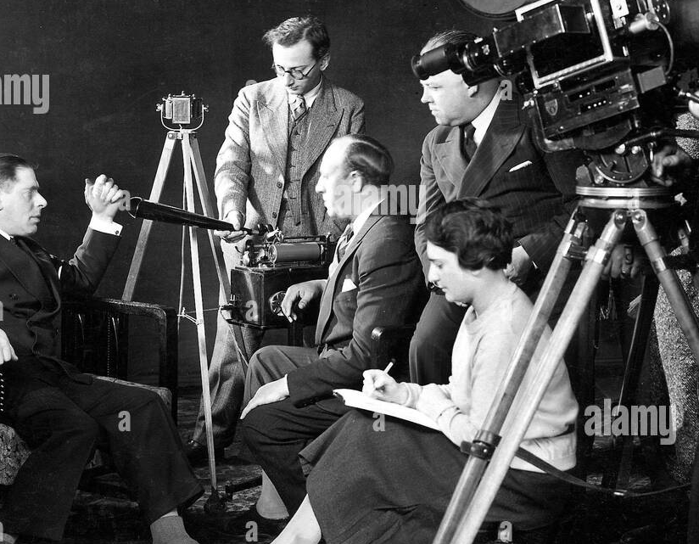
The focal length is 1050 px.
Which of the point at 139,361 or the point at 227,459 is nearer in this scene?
the point at 227,459

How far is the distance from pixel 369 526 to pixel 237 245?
1.68 m

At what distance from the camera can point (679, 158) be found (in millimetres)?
2429

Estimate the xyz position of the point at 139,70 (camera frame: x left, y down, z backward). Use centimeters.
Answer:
(100, -96, -503)

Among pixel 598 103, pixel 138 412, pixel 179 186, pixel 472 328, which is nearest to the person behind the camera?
pixel 598 103

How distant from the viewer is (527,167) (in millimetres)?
3268

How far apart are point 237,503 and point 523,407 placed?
1701 millimetres

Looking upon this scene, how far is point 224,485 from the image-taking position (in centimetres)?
400

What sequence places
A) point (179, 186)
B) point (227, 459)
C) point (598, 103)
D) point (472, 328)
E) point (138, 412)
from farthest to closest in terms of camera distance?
point (179, 186)
point (227, 459)
point (138, 412)
point (472, 328)
point (598, 103)

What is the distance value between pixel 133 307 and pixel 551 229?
4.90 feet

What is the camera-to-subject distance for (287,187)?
4485 millimetres

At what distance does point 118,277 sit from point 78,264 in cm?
148

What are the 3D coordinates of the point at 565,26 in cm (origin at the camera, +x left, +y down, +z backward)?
(-49, -55, -234)

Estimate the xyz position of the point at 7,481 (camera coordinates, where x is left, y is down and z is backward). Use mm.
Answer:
(1118, 684, -3491)

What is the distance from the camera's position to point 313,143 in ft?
14.4

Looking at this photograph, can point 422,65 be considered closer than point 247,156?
Yes

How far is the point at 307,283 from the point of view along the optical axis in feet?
12.9

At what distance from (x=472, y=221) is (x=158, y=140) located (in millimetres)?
2736

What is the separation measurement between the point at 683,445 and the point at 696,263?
1268 mm

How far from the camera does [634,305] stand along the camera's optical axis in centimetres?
369

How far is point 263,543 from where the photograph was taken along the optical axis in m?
3.50

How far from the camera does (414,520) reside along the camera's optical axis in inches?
111

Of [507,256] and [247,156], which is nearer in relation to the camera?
[507,256]
